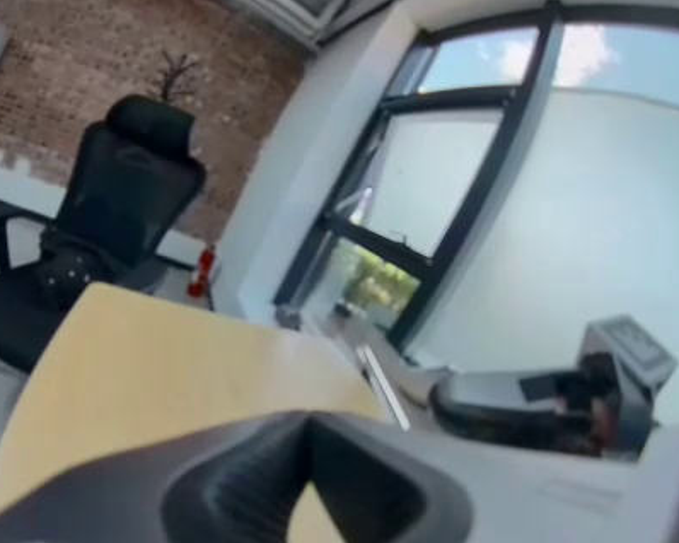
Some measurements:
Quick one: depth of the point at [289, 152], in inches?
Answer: 67.6in
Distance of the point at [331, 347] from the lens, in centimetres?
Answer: 70.3cm
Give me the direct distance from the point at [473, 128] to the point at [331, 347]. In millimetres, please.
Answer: 1210mm
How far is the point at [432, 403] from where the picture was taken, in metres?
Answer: 0.152m
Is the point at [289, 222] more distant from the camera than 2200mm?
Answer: no
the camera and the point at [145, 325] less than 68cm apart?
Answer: yes
